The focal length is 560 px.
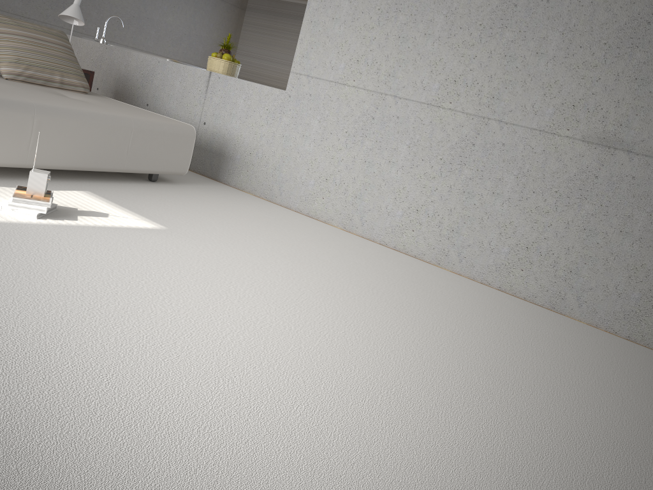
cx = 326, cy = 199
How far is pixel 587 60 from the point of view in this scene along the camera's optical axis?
3835 mm

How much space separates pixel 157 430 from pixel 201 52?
9.18 meters

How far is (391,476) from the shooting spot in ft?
5.26

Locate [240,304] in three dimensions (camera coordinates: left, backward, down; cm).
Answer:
(39, -258, 48)

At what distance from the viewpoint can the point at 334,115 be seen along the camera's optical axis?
191 inches

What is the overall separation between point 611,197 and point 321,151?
7.57 feet

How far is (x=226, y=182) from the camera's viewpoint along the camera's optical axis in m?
5.48

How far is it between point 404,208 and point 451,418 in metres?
2.60

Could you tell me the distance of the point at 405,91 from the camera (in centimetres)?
452

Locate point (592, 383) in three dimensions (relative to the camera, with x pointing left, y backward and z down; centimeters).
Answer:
(-130, -275, 90)

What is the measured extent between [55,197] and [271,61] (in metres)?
7.22

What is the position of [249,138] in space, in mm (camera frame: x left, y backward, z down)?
(733, -5333, -578)

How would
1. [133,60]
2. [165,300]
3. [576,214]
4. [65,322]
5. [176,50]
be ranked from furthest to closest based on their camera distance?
[176,50]
[133,60]
[576,214]
[165,300]
[65,322]

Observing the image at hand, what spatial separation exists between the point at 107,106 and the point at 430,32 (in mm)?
2657

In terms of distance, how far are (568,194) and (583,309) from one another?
79cm

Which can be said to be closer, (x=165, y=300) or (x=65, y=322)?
(x=65, y=322)

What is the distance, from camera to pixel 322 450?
164 cm

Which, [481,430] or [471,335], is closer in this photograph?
[481,430]

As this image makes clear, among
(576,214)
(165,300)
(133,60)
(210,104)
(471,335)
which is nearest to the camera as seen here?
(165,300)

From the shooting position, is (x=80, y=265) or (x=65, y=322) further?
(x=80, y=265)

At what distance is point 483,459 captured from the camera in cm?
182

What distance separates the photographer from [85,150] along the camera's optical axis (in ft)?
13.1

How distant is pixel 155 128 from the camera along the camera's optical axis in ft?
14.6
